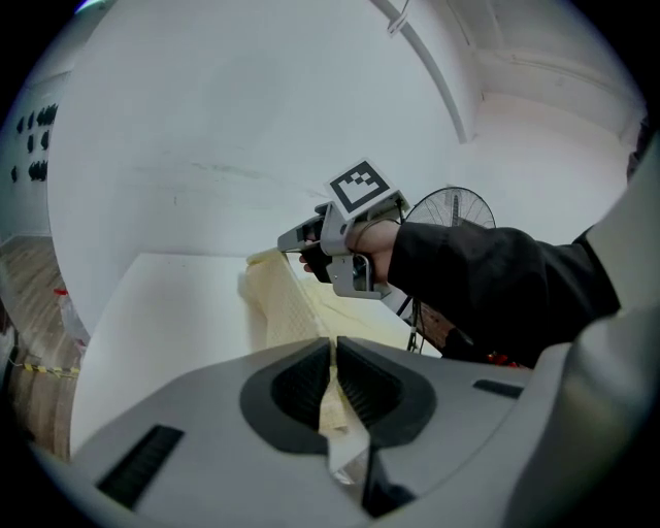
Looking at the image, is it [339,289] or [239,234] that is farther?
[239,234]

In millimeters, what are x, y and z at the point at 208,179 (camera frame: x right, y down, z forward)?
(-359, -250, 358)

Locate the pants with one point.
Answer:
(332,398)

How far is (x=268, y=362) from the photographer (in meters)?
0.069

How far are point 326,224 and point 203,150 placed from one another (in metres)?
0.472

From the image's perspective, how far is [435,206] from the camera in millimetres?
733

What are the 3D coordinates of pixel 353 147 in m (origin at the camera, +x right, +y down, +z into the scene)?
(0.097, -0.488, 0.559)

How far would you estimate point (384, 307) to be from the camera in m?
0.547

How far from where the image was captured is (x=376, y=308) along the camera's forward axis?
20.67 inches

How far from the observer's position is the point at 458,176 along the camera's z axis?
1275mm

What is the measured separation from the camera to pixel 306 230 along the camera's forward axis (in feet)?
0.685

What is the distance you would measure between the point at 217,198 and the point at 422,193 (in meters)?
1.246

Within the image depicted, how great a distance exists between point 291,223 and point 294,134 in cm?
31.9

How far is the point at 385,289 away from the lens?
18.2 cm

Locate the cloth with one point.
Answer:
(284,305)

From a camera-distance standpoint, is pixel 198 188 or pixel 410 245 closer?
pixel 410 245

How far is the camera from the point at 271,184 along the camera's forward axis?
1.556 feet

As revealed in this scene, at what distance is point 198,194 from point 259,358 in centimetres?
52.5

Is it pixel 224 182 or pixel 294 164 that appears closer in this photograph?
pixel 224 182
